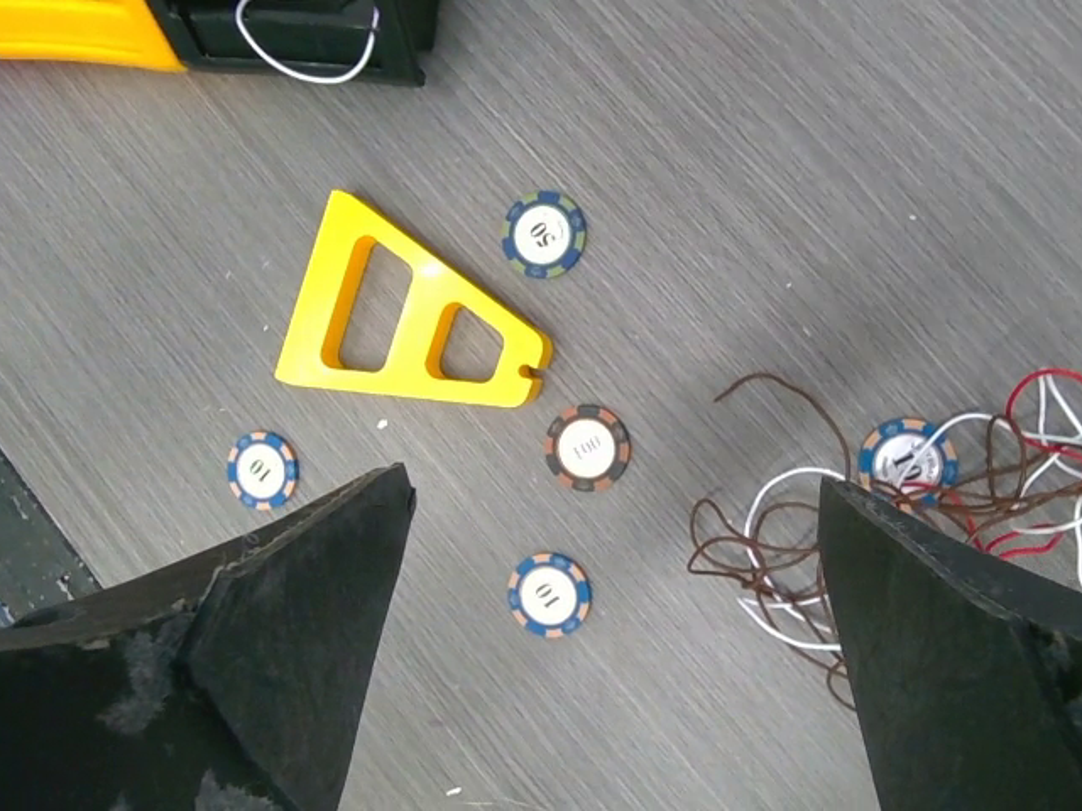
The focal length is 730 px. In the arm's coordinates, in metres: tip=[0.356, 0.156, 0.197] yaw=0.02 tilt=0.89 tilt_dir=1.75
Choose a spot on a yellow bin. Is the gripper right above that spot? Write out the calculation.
Yellow bin: pixel (105, 32)
Going straight down, the gripper lands at: (693, 441)
Error right in the image: about -0.267 m
Error up in the image: about 0.185 m
Image right, in the arm's axes = (cos(yaw), sin(yaw)) = (cos(0.02), sin(0.02)) = (1.000, 0.020)
Image up, in the arm's axes = (-sin(yaw), cos(yaw)) = (-0.020, 1.000)
Move = error right * image right + error up * image up = -0.267 * (1.000, 0.020) + 0.185 * (-0.020, 1.000) = (-0.271, 0.180) m
Target = tip + move = (0.356, 0.156) + (-0.271, 0.180) = (0.085, 0.336) m
Distance to move = sqrt((-0.271)^2 + 0.180^2) = 0.325 m
Lined up (within 0.02 m)? 0.325 >= 0.02, so no
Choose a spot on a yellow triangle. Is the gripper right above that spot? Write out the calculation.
Yellow triangle: pixel (354, 228)
Going straight down, the gripper lands at: (693, 441)
Error right in the image: about -0.158 m
Error up in the image: about 0.097 m
Image right, in the arm's axes = (cos(yaw), sin(yaw)) = (cos(0.02), sin(0.02)) = (1.000, 0.020)
Image up, in the arm's axes = (-sin(yaw), cos(yaw)) = (-0.020, 1.000)
Move = error right * image right + error up * image up = -0.158 * (1.000, 0.020) + 0.097 * (-0.020, 1.000) = (-0.160, 0.094) m
Target = tip + move = (0.356, 0.156) + (-0.160, 0.094) = (0.196, 0.250) m
Distance to move = sqrt((-0.160)^2 + 0.094^2) = 0.186 m
Lined up (within 0.02 m)? 0.186 >= 0.02, so no
